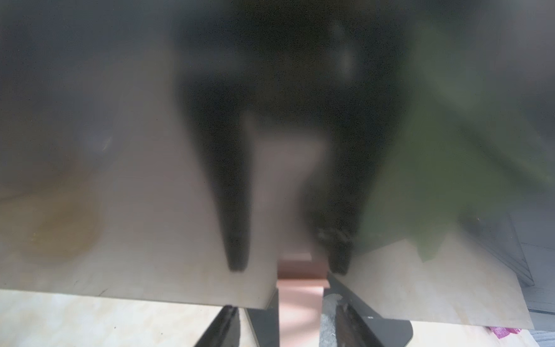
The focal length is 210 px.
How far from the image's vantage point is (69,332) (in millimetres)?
193

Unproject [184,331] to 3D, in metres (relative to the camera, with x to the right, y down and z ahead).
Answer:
(-0.103, 0.164, 0.225)

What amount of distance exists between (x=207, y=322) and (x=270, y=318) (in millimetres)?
76

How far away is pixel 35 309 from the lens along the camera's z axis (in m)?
0.194

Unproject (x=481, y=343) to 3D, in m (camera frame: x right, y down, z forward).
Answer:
(0.399, 0.311, 0.390)

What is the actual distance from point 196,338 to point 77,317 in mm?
116

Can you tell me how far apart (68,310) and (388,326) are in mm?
407

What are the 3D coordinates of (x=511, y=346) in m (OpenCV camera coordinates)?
(0.498, 0.344, 0.423)

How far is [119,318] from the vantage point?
21.2 cm

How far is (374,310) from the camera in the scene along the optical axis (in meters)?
0.113

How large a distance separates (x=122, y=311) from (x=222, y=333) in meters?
0.222

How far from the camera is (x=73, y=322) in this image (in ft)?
0.650

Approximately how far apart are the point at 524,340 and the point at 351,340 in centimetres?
72.0

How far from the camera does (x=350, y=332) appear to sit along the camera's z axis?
0.070 meters

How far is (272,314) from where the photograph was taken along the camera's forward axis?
0.854 feet

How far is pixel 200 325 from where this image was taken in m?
0.234

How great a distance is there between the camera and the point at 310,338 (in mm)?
92
